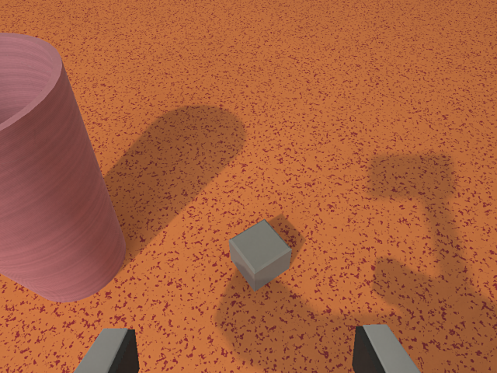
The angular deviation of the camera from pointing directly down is 40°.
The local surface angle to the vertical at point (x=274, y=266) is 0°.
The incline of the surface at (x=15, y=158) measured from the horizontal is 84°.
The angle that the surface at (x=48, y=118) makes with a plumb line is 5°.
